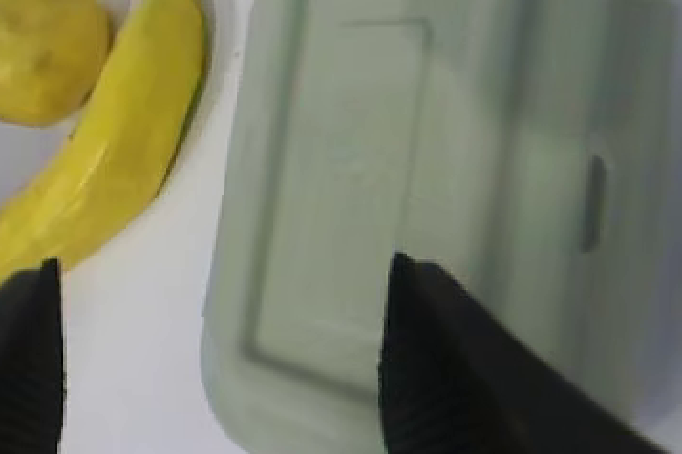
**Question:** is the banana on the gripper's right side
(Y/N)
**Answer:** N

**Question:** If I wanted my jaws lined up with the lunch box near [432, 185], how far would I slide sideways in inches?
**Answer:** 1.8 to the right

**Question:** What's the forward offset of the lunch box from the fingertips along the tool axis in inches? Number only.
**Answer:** 2.9

